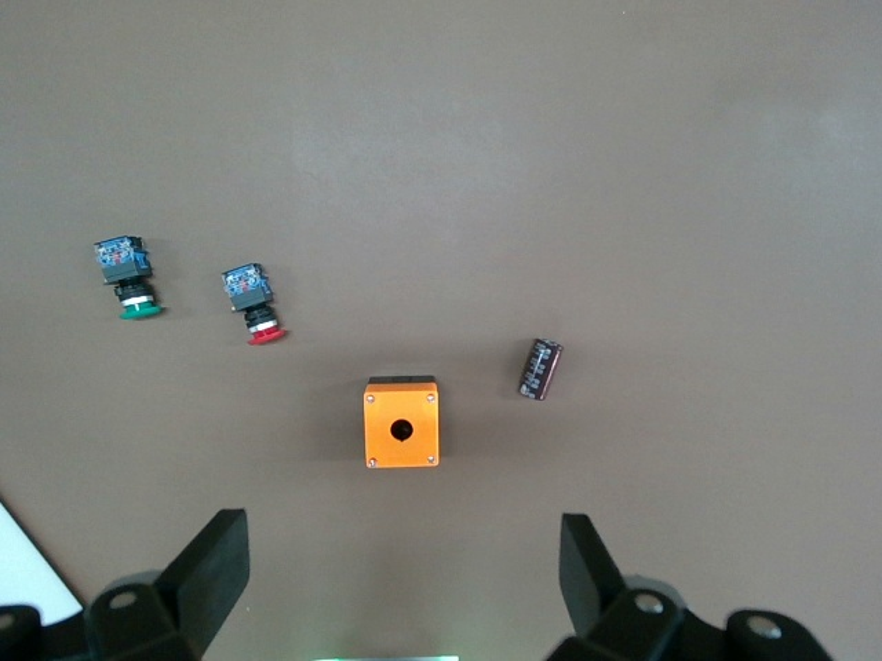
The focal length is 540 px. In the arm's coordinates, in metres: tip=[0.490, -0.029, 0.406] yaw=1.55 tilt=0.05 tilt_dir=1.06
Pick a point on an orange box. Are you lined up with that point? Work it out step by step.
Orange box: at (400, 402)
Where the gripper would land: (412, 334)
Gap right in the picture ≈ -0.013 m
Gap up in the picture ≈ -0.058 m
Picture right, in the arm's axes = (cos(yaw), sin(yaw)) = (cos(1.55), sin(1.55)) = (0.021, 1.000)
Picture up, in the arm's axes = (-sin(yaw), cos(yaw)) = (-1.000, 0.021)
Move = gap right * picture right + gap up * picture up = -0.013 * (0.021, 1.000) + (-0.058) * (-1.000, 0.021) = (0.058, -0.014) m
Goal = tip + move = (0.490, -0.029) + (0.058, -0.014) = (0.548, -0.043) m
Length of the move = sqrt(0.058^2 + (-0.014)^2) = 0.060 m
Lined up (within 0.02 m)? 0.060 >= 0.02, so no
